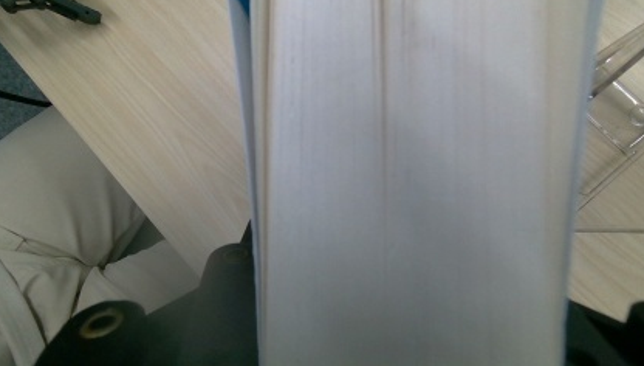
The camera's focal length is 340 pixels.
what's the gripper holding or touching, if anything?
looks like a thick book
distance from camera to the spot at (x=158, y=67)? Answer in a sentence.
Along the camera's viewing axis, the spot at (x=158, y=67) is 13.1 inches out.
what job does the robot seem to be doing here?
picking up or moving a book
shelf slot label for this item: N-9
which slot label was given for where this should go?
N-9
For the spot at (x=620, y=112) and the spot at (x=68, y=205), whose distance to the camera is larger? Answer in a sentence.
Of the two, the spot at (x=620, y=112) and the spot at (x=68, y=205), the farther is the spot at (x=68, y=205).
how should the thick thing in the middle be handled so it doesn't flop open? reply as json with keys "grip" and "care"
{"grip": "squeeze it firmly across both covers", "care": "keep it closed and don't pull on loose pages"}
